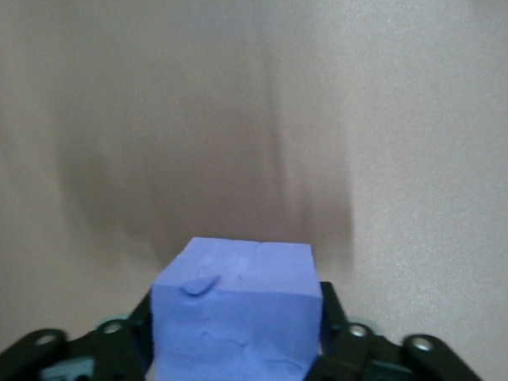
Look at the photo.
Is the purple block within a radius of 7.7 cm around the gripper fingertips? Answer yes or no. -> Yes.
